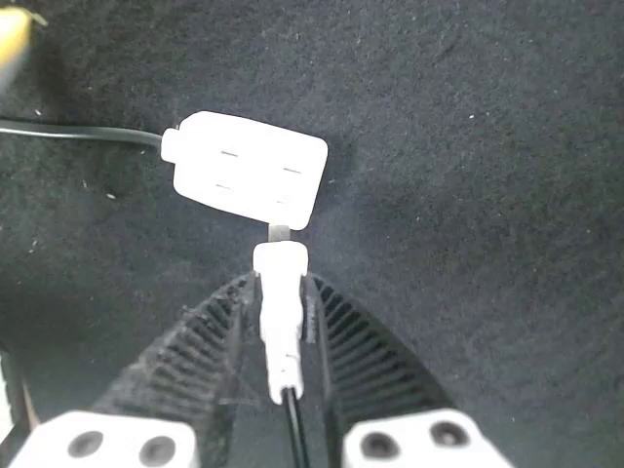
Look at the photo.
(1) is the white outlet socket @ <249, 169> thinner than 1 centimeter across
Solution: no
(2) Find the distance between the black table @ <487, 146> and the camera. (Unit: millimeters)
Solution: around 157 millimeters
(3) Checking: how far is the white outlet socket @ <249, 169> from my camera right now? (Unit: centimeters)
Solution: around 14.9 centimeters
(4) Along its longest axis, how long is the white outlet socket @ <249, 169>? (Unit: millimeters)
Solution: around 55 millimeters
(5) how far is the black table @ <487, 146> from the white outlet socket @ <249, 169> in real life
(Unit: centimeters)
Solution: around 8.4 centimeters
